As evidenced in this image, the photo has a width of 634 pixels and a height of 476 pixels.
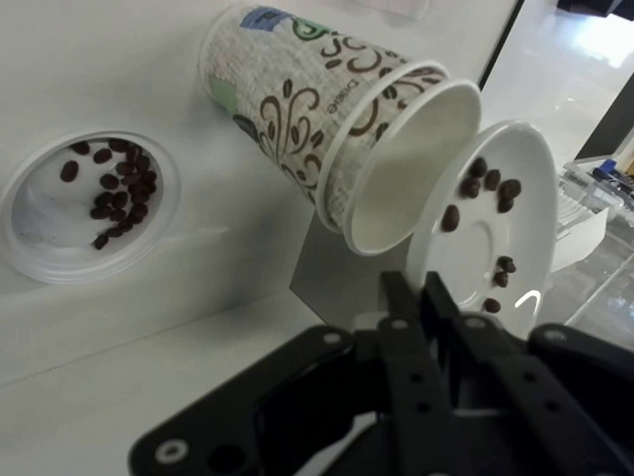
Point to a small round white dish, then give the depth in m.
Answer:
(34, 254), 0.251 m

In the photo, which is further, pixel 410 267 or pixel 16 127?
pixel 16 127

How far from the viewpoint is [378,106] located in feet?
0.614

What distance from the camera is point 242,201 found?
34.9cm

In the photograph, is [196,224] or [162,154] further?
[196,224]

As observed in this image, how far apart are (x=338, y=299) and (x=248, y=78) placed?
9.55 inches

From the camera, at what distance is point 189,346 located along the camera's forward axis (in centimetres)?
38.1

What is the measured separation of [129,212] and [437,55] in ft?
0.922

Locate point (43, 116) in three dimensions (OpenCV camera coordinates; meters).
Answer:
(-0.123, -0.055, 0.221)

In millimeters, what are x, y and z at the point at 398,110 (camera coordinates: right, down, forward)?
(31, -48, 183)

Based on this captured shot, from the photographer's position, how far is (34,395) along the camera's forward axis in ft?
1.017

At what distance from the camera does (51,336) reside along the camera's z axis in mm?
306

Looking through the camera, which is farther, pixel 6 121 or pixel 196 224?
pixel 196 224

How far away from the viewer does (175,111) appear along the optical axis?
0.267 metres

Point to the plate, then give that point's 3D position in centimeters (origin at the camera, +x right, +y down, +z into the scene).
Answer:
(466, 260), at (6.3, 1.0, 20.4)

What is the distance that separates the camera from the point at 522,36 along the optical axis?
1.595ft

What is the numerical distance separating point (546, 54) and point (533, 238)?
433 mm

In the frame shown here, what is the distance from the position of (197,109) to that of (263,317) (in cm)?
21.2

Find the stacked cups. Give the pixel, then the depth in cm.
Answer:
[295,109], 20.8 cm

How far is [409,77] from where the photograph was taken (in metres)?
0.192
